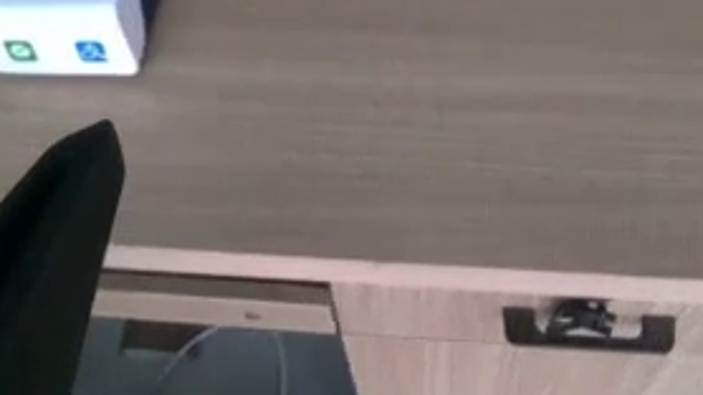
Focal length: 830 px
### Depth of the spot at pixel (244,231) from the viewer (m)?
0.46 meters.

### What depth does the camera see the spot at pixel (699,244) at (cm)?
44 centimeters.

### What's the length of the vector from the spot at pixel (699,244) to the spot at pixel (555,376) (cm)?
21 centimeters.

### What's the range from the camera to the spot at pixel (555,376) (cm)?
62 centimeters.

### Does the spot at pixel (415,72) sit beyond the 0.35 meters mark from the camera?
Yes.

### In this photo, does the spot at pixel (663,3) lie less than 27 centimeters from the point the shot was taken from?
No.

